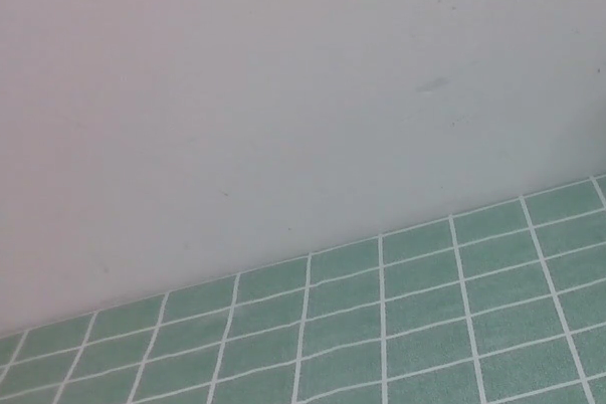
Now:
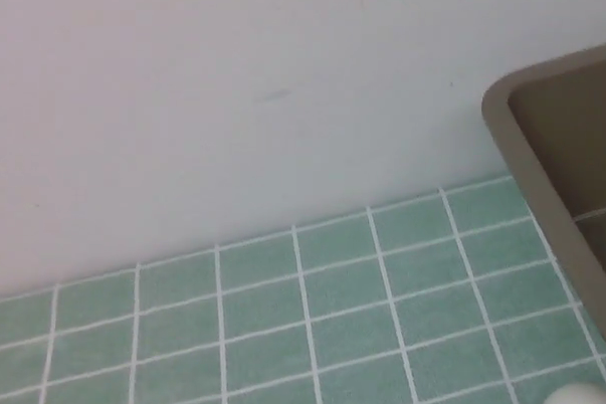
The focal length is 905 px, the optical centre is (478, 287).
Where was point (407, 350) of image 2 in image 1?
[558, 294]
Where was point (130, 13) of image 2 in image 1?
[307, 7]
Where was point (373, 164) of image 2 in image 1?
[523, 152]
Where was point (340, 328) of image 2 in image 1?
[493, 283]
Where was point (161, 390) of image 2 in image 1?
[326, 338]
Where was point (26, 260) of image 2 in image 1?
[213, 254]
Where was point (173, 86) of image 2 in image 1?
[343, 77]
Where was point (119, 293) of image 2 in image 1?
[292, 274]
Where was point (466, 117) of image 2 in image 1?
out of view
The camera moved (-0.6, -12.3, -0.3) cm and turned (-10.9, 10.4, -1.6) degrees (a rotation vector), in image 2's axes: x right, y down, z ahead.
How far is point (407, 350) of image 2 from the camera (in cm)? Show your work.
In image 1: (558, 294)
Lens distortion: small
Without the rotation = (558, 294) rotated by (10.9, -10.4, 1.6) degrees = (395, 119)
Parallax in y = 119 − 350 = -231 px
Pixels from centre = 119 − 287 = -168 px
Depth = (focal length × move down − pixels from centre × move ahead) ÷ parallax = (905 × (-12.3) − (-168) × (-0.3)) ÷ (-231) = (-11131.5 − 50.4) ÷ (-231) = -11181.9 ÷ (-231) = 48.4 cm
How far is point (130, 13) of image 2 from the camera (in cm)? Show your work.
In image 1: (307, 7)
Lens distortion: small
Without the rotation = (307, 7) rotated by (10.9, -10.4, 1.6) degrees = (117, -227)
Parallax in y = -227 − 13 = -240 px
Pixels from centre = -227 − 287 = -514 px
Depth = (focal length × move down − pixels from centre × move ahead) ÷ parallax = (905 × (-12.3) − (-514) × (-0.3)) ÷ (-240) = (-11131.5 − 154.2) ÷ (-240) = -11285.7 ÷ (-240) = 47.0 cm
